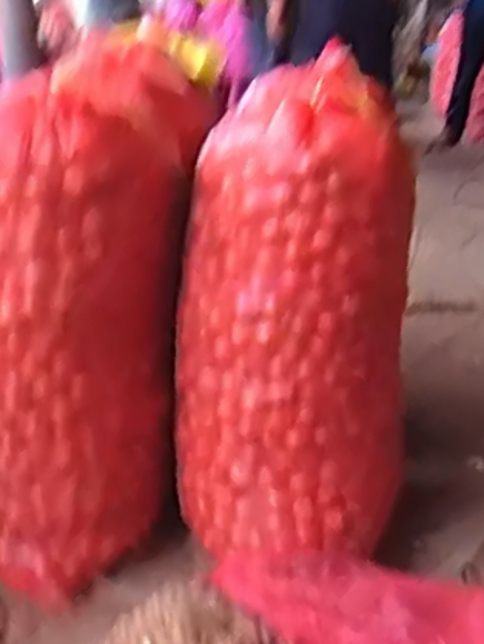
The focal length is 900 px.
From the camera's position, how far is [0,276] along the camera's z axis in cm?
132.3

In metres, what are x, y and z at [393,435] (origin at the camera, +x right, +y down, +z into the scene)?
(0.256, 0.191, 1.488)

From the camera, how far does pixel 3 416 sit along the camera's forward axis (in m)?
1.410

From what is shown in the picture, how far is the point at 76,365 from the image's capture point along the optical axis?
1383mm

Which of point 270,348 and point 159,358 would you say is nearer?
point 270,348

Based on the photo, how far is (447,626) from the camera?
1230 mm

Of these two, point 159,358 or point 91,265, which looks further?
point 159,358

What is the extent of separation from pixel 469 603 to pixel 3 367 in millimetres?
773

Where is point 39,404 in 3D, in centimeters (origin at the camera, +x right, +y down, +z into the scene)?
(-31.2, 12.9, 140.4)

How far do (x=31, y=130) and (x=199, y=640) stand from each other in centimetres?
72.3

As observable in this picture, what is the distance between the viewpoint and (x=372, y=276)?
4.478ft

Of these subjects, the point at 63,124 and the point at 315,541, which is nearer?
the point at 63,124

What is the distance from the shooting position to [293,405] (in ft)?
4.619

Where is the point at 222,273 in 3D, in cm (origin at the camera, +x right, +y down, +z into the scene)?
(-2.7, -7.0, 134.7)

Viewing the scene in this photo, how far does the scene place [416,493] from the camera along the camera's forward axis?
6.776ft

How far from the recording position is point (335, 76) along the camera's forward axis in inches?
69.72

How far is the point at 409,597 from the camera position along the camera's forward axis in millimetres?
1254

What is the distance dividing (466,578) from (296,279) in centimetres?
63.3

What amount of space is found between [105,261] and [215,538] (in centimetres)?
48.8

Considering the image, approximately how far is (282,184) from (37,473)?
603 millimetres

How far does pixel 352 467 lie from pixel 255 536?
0.197 m
